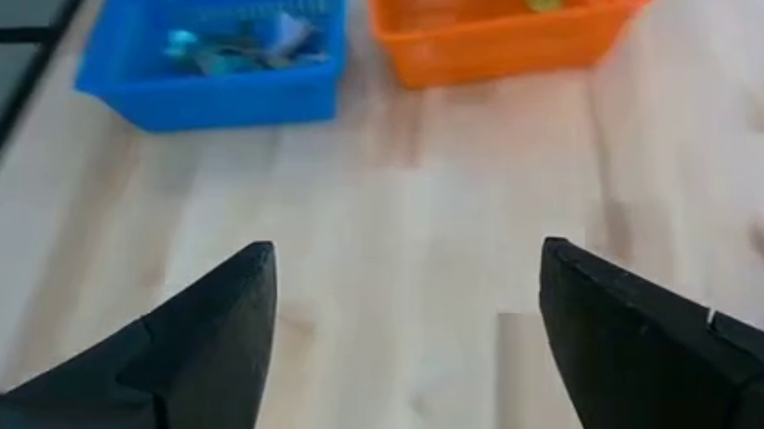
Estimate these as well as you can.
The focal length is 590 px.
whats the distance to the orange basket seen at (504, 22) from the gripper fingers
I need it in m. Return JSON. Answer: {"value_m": 0.236}
